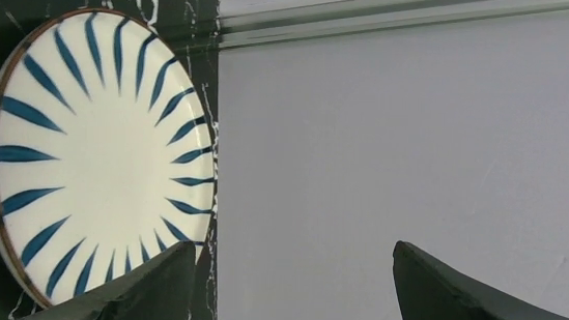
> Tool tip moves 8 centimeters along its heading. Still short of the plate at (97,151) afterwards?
Yep.
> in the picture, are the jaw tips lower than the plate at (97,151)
Yep.
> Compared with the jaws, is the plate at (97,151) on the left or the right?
left
